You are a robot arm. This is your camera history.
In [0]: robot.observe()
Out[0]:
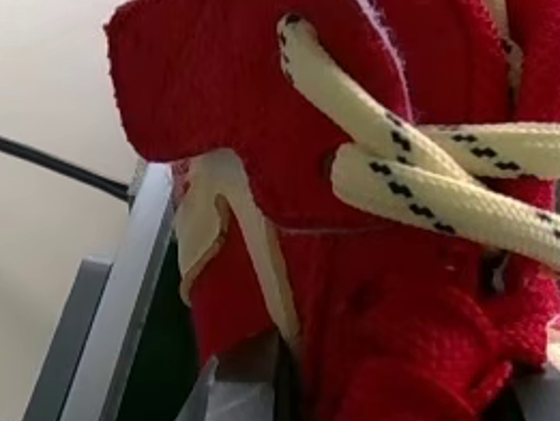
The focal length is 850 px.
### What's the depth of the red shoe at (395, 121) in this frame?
77 mm

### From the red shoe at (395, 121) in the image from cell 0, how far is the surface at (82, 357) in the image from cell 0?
70 mm

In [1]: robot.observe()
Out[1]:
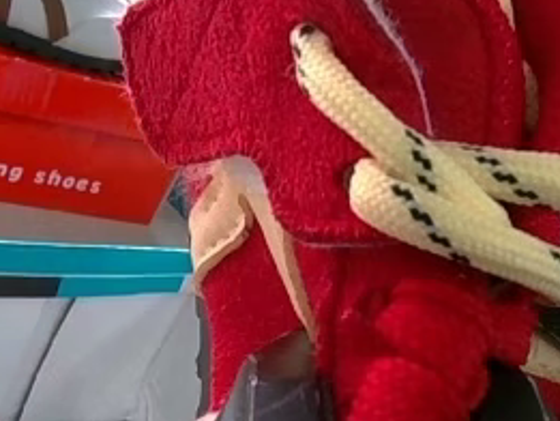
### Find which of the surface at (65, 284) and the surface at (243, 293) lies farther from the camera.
The surface at (65, 284)

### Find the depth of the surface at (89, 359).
356 mm

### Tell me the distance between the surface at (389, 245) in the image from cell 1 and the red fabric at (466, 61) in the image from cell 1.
21 mm

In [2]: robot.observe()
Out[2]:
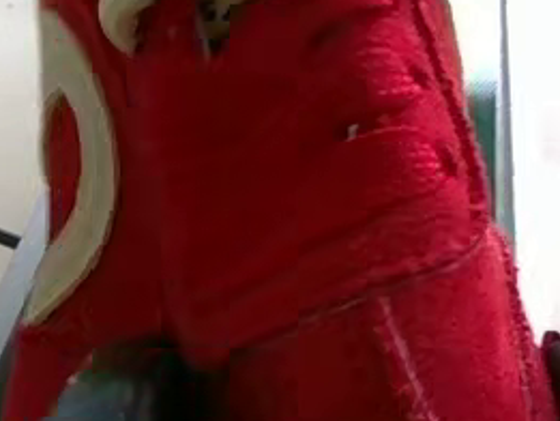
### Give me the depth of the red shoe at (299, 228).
81 mm

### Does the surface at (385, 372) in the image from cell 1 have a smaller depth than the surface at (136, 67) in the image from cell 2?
Yes

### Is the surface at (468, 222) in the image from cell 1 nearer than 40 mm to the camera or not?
No

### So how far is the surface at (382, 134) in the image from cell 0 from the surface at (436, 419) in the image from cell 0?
26 mm

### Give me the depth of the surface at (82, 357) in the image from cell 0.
126 mm

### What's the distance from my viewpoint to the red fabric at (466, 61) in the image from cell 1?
86 mm

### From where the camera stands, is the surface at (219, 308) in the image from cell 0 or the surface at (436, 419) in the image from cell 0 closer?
The surface at (436, 419) in the image from cell 0

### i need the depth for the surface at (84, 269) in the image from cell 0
139 mm

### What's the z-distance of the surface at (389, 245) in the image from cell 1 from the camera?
80 mm

